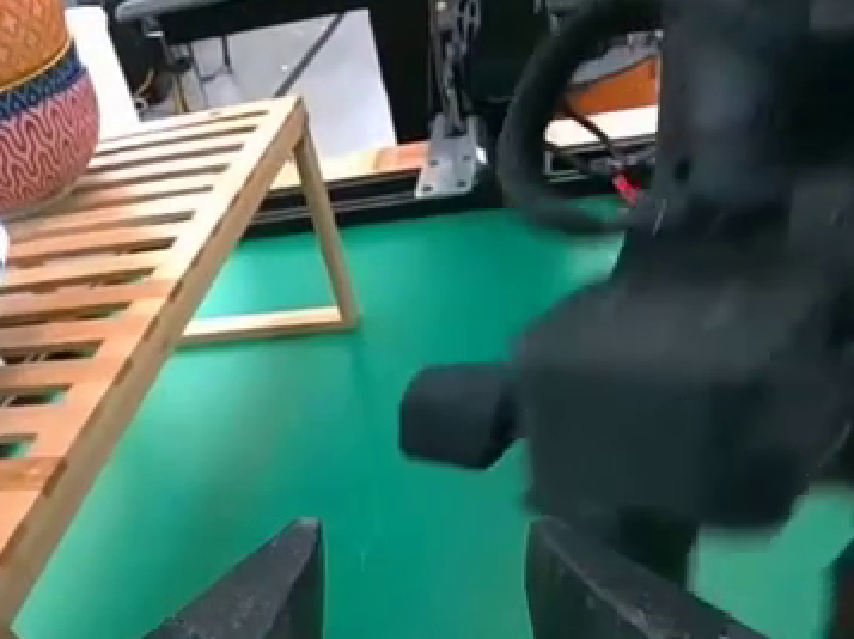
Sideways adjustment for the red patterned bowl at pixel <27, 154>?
Probably 17.9 centimeters to the left.
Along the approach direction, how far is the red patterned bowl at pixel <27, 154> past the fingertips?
31.7 centimeters more.
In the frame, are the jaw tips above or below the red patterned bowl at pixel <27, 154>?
In the frame, the jaw tips are below the red patterned bowl at pixel <27, 154>.
